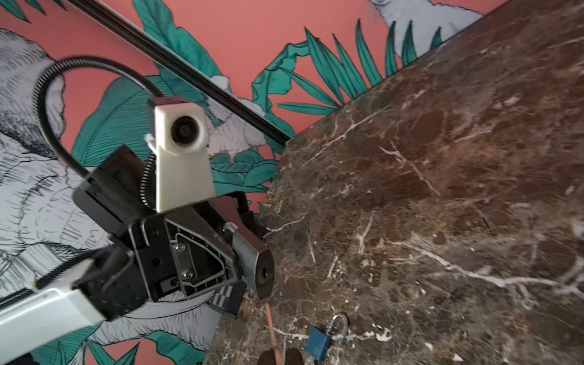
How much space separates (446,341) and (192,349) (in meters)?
0.712

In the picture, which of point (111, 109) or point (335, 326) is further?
point (111, 109)

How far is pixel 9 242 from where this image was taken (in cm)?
57.3

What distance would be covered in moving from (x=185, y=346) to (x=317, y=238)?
52.5 cm

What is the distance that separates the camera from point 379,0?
0.523 meters

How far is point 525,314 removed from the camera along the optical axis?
0.761ft

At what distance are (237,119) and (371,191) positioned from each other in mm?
605

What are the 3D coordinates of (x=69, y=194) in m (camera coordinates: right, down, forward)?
(-0.560, 0.028, 0.649)

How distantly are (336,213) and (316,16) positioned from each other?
38.0 cm

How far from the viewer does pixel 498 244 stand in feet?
0.903

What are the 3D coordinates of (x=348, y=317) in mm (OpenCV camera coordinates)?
(79, 182, 380)

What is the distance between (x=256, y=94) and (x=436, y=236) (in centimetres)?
67.2

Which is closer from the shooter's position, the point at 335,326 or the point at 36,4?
the point at 335,326

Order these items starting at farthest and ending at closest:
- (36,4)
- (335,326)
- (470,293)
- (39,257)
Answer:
(36,4) > (39,257) > (335,326) > (470,293)

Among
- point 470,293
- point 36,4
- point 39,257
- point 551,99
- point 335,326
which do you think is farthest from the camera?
point 36,4

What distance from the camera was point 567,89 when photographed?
0.299 metres

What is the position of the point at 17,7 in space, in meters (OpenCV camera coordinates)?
(-0.673, -0.400, 0.666)

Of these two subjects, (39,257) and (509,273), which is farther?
(39,257)

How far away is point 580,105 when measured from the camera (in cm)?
28.3

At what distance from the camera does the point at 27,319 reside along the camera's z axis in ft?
0.848

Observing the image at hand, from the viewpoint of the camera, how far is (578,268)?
22.3 cm

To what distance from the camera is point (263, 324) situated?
547 millimetres

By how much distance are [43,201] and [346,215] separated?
711 millimetres
